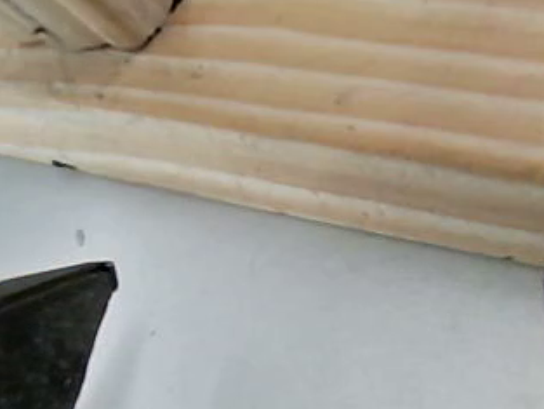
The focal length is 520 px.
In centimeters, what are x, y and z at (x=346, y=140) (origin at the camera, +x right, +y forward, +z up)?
(1.2, 8.6, 1.1)

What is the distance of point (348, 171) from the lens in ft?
0.30

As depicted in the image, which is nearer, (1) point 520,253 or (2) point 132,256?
(1) point 520,253

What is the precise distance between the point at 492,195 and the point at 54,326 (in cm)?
7.0

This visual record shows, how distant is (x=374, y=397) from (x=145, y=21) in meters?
0.09

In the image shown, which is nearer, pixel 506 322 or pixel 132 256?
pixel 506 322

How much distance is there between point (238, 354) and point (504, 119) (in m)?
0.07

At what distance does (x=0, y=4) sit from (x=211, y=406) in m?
0.09

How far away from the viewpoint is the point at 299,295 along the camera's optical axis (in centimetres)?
10.5

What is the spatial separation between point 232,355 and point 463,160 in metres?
0.06

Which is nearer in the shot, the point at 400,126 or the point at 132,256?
the point at 400,126

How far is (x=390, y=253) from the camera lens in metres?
0.10

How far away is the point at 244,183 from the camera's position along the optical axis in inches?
4.33

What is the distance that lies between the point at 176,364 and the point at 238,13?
73 mm

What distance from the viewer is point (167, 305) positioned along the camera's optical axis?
114 mm

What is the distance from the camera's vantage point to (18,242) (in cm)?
13.6

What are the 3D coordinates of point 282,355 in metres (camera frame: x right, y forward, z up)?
(0.002, 0.101, -0.029)

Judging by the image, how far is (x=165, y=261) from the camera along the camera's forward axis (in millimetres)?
119

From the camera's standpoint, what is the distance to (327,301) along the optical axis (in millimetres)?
103

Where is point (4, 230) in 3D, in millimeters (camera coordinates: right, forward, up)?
(-67, 139, -7)

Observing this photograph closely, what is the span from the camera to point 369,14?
0.10 m
